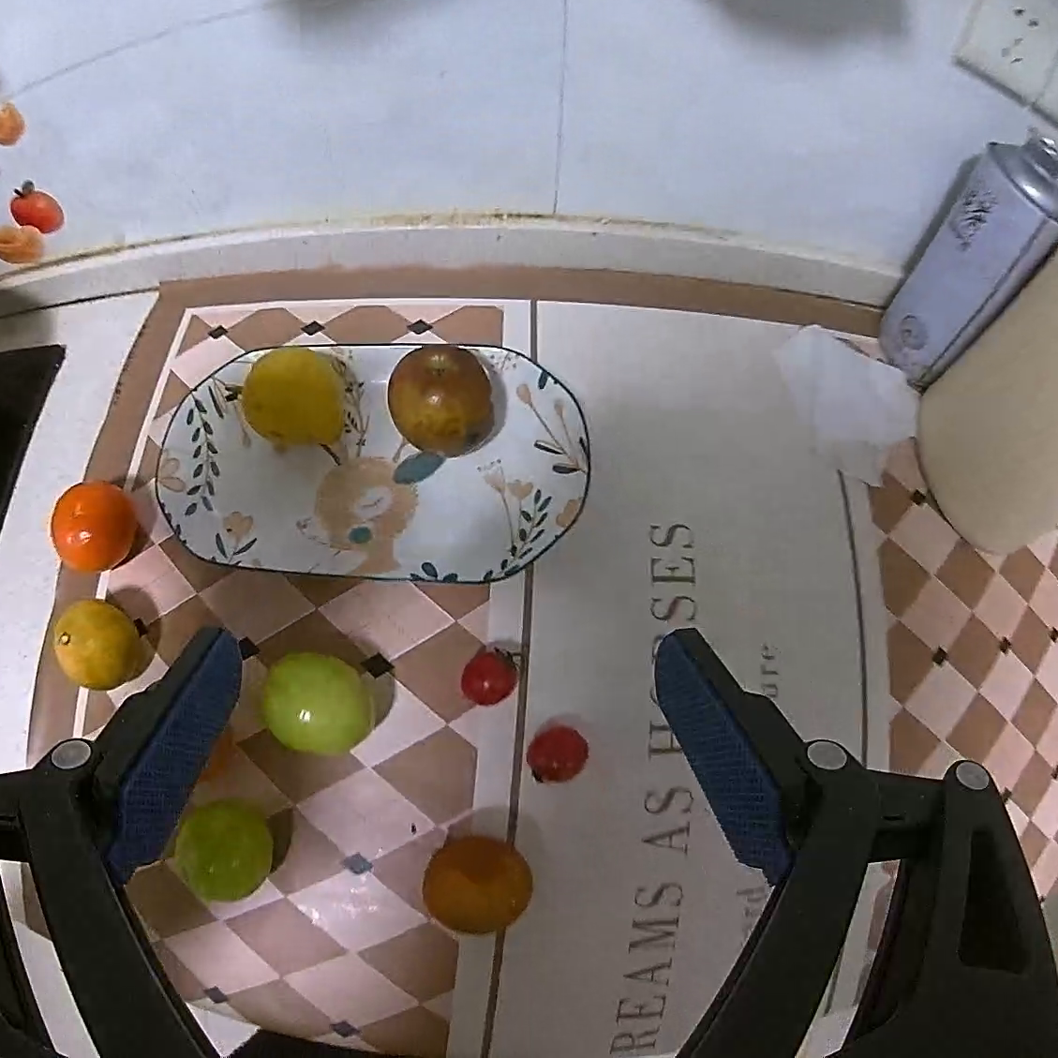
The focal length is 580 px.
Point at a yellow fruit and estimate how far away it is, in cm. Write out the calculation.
Pixel: (294, 394)
Endpoints: (293, 346), (293, 444)
Size in the image = 444 - 346 = 98 px
Actual size ~ 5.9 cm
Distance = focal length * actual size / size in the image = 580 * 5.9 / 98 = 34.9 cm
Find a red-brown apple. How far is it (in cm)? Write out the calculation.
Pixel: (440, 398)
Endpoints: (435, 456), (451, 344)
Size in the image = sqrt((451 - 435)**2 + (456 - 344)**2) = 113 px
Actual size ~ 6.4 cm
Distance = focal length * actual size / size in the image = 580 * 6.4 / 113 = 32.8 cm
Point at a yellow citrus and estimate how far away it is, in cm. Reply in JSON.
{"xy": [97, 644], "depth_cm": 28.3}
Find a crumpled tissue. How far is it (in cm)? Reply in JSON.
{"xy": [849, 403], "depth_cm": 34.6}
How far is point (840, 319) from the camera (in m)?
0.391
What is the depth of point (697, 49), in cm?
24.7
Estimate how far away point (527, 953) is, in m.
0.236
